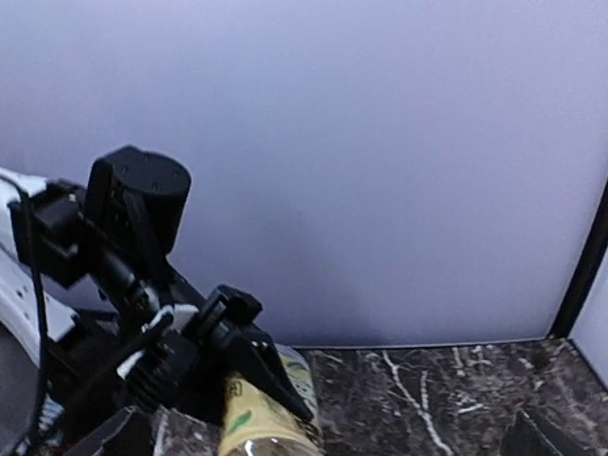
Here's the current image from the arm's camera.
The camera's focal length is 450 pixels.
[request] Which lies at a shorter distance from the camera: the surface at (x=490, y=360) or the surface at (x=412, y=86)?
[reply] the surface at (x=412, y=86)
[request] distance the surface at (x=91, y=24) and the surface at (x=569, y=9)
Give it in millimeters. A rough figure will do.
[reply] 631 mm
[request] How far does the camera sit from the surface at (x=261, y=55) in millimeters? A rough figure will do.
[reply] 510 mm
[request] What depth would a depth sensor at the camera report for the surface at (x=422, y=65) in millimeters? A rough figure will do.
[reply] 525 mm
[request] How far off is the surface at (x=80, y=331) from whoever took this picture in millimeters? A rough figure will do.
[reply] 428 mm
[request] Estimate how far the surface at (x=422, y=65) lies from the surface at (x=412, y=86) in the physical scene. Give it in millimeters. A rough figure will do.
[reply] 30 mm
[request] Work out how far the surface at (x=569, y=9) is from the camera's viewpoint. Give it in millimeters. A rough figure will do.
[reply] 492 mm
